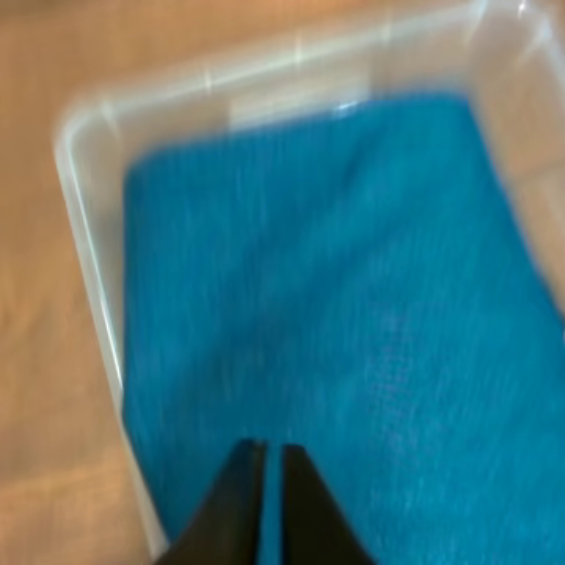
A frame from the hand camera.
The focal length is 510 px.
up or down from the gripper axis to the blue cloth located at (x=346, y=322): Down
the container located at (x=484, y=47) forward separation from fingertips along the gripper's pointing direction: 397 mm
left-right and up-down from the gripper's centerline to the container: Right 180 mm; up 63 mm
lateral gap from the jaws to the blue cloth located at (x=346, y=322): Right 39 mm
